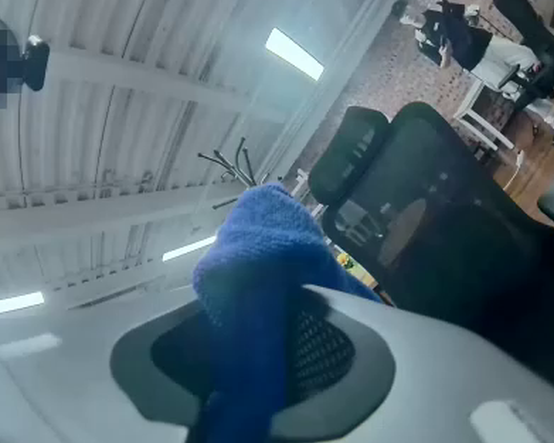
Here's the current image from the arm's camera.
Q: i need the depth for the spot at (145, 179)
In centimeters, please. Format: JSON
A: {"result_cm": 199.9}
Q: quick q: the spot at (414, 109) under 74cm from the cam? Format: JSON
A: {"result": true}
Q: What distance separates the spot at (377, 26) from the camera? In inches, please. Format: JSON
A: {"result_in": 73.0}
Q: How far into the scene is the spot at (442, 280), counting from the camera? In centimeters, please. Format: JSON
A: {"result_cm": 45.0}
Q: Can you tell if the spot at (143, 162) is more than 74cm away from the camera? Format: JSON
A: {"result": true}
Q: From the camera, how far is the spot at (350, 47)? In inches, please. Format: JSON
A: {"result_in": 78.9}
